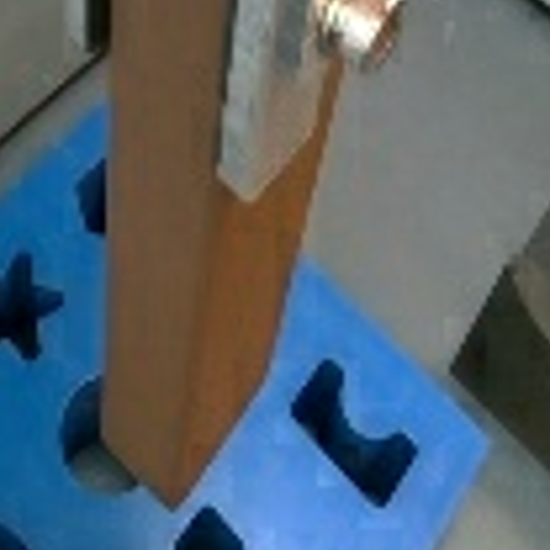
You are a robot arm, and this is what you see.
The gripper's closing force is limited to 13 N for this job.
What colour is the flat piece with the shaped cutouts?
It is blue.
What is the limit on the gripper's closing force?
The closing force is limited to 13 N.
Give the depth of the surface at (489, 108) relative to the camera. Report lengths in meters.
around 0.554 m
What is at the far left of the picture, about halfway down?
It is a dark, star-shaped cutout.
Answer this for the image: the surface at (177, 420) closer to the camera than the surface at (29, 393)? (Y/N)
Y
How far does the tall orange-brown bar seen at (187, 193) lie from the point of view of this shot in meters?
around 0.159 m
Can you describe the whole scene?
A long orange-brown piece with a grey part against its upper right side reaches down over a blue sheet with dark shaped cutouts. The sheet rests on a grey surface, and a shiny copper-coloured part shows at the top.
